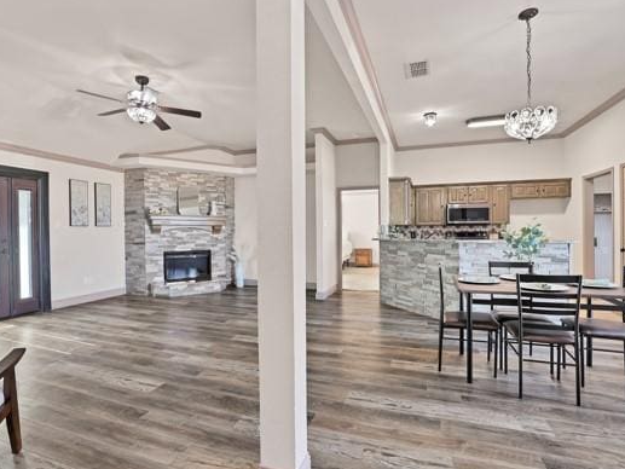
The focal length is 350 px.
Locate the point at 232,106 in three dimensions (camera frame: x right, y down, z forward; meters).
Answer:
(-1.21, -1.92, 5.24)

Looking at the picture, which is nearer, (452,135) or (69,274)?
(69,274)

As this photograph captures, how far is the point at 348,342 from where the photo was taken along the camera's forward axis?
393 cm

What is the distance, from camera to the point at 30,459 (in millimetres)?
1909

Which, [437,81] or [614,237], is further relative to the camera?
[614,237]

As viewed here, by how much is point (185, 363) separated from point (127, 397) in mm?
722

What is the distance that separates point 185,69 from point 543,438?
4.60m

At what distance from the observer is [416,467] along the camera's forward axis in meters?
1.89

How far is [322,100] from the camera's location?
5.11 m

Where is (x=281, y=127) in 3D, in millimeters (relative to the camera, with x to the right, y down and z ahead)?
(-151, -505, 1654)

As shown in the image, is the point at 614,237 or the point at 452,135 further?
the point at 452,135

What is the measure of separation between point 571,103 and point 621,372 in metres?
4.10

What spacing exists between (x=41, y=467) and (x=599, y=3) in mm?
5101

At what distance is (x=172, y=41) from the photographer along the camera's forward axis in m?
3.38

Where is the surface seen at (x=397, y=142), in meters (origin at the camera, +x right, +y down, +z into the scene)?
(1.75, -1.93, 7.41)

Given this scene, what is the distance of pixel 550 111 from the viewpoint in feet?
12.9

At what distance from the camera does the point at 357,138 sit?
7060mm

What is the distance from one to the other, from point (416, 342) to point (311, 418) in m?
1.95

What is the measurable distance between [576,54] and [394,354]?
148 inches

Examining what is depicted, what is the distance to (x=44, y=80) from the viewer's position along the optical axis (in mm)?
4062

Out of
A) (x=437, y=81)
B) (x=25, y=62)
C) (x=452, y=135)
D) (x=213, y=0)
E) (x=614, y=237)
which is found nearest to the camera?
(x=213, y=0)

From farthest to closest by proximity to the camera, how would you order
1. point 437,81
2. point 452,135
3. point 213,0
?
point 452,135 → point 437,81 → point 213,0

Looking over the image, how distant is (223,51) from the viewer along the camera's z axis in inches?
142
